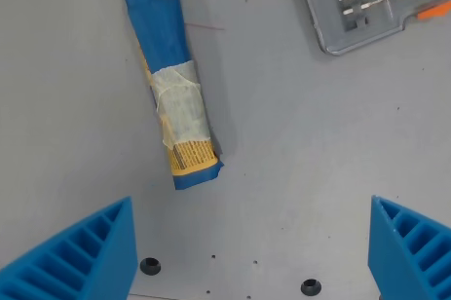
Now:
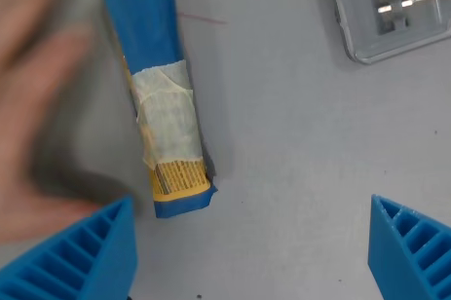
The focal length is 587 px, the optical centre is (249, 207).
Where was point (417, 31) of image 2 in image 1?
[375, 27]
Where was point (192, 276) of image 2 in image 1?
[207, 239]
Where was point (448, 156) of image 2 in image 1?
[410, 127]
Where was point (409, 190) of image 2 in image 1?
[381, 157]
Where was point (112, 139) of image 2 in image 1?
[137, 128]
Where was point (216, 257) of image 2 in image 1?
[226, 222]
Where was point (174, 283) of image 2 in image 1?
[193, 246]
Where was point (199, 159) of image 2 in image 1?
[207, 139]
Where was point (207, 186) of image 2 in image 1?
[215, 161]
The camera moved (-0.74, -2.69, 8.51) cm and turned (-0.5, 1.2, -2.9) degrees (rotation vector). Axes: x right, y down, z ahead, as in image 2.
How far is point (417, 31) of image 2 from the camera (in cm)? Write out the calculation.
Match in image 1: (375, 27)
Lens distortion: small
Without the rotation = (375, 27) rotated by (0.5, -1.2, 2.9) degrees = (372, 28)
Shift in x = 372 - 417 = -45 px
Pixels from centre = 372 - 249 = 123 px
Depth = (focal length * move right - pixels from centre * move ahead) / shift = (587 * (-0.74) - 123 * 8.51) / (-45) = (-434.38 - 1046.73) / (-45) = -1481.11 / (-45) = 32.9 cm
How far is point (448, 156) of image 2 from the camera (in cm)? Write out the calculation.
Match in image 1: (410, 127)
Lens distortion: small
Without the rotation = (410, 127) rotated by (0.5, -1.2, 2.9) degrees = (401, 130)
Shift in x = 401 - 448 = -47 px
Pixels from centre = 401 - 249 = 152 px
Depth = (focal length * move right - pixels from centre * move ahead) / shift = (587 * (-0.74) - 152 * 8.51) / (-47) = (-434.38 - 1293.52) / (-47) = -1727.9 / (-47) = 36.8 cm
